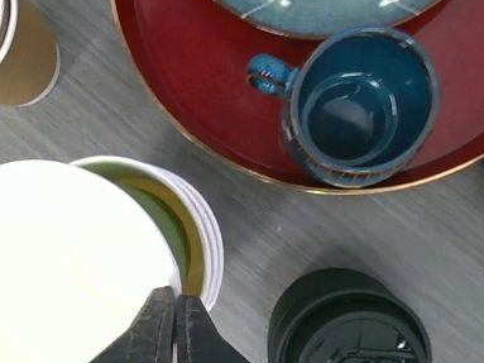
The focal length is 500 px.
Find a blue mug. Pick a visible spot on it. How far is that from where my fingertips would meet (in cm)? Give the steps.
Where the fingertips would meet: pixel (174, 304), depth ≈ 14.9 cm
Blue mug: pixel (360, 109), depth ≈ 31.6 cm
Ahead = object depth - fingertip depth = 31.6 - 14.9 = 16.7 cm
Right of the fingertips ≈ 11.6 cm
Down from the fingertips ≈ -10.5 cm
Distance = sqrt(ahead^2 + right^2 + down^2) = sqrt(16.7^2 + 11.6^2 + (-10.5)^2) = 22.9 cm
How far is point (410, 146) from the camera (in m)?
0.26
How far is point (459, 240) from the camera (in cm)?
31.6
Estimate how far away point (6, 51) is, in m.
0.26
